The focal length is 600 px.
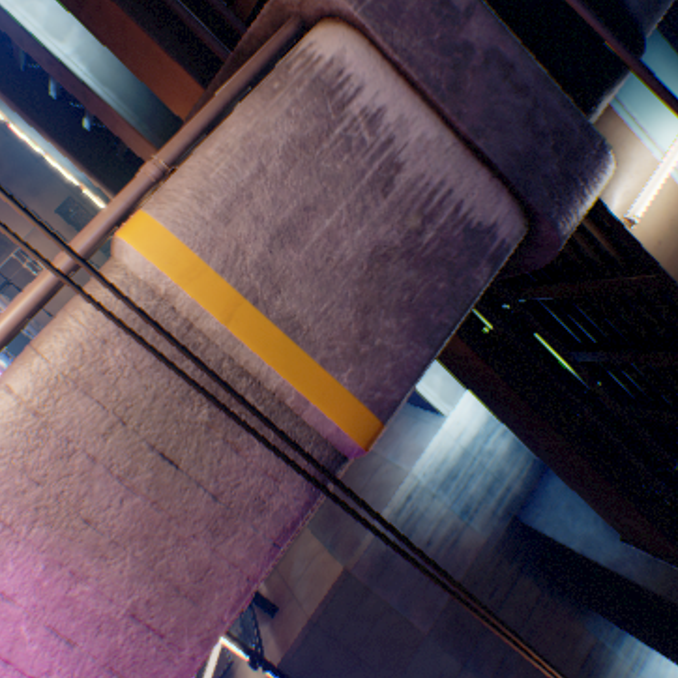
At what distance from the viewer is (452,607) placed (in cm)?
1823

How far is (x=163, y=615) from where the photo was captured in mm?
5552

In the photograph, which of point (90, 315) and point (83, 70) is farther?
point (83, 70)

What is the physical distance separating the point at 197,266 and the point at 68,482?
2122mm

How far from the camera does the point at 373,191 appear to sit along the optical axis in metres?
5.94

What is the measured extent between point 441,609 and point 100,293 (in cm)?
1581

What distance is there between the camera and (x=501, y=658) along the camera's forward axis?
62.2 feet

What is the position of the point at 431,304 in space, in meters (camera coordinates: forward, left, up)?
(6.29, -0.94, 0.40)

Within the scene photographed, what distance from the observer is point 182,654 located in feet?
18.6

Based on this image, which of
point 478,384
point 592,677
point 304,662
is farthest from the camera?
point 592,677

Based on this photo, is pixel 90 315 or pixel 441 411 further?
pixel 441 411

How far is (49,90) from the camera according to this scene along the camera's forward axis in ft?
74.4

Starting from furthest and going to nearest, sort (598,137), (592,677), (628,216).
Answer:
(592,677) → (628,216) → (598,137)

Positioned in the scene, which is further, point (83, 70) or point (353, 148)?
point (83, 70)

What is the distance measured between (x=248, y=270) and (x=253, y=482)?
1963 mm

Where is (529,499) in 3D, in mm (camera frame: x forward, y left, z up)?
(18903, -5468, -4476)

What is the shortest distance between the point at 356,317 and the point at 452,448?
41.6 feet

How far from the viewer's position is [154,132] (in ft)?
46.0

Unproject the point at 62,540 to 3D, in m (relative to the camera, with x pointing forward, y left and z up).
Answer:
(5.17, 2.34, -1.65)

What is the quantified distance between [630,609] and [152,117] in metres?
16.9

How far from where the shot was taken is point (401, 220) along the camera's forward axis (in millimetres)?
6085

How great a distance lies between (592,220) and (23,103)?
74.3ft

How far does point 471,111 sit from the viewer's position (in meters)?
6.21
